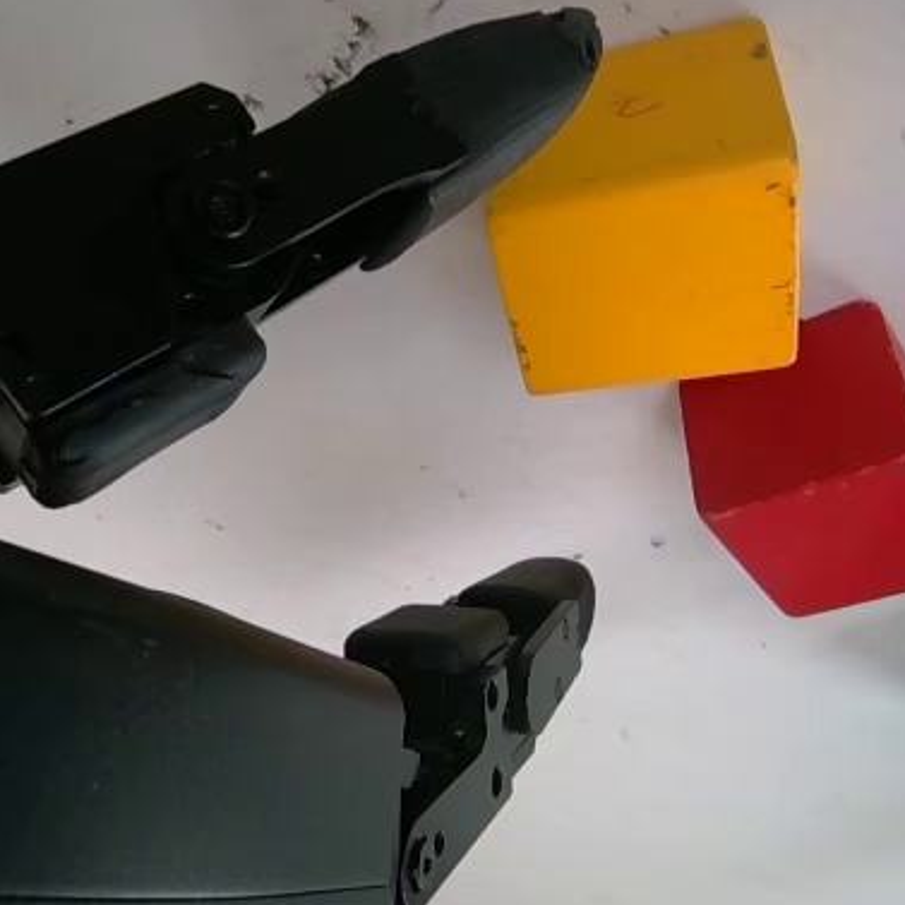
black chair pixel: Can't see any black chair
yellow block pixel: (x=649, y=210)
